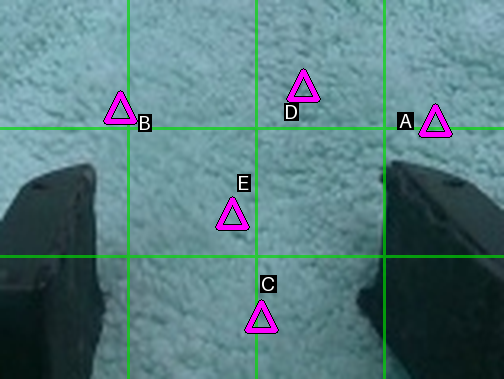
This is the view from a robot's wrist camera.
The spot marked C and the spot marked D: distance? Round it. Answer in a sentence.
Between the spot marked C and the spot marked D, the distance is 4 cm.
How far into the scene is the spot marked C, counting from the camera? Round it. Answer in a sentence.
The camera sees the spot marked C at a depth of 9 cm.
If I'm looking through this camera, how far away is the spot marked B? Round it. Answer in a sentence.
The camera sees the spot marked B at a depth of 12 cm.
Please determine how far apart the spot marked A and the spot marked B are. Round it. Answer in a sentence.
The distance from the spot marked A to the spot marked B is 5 cm.
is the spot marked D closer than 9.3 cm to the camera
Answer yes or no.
no
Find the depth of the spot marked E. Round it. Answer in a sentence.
Looking through the camera, the spot marked E is about 10 cm away.
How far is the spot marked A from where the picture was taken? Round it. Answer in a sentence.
The distance between the lens and the spot marked A is 11 cm.
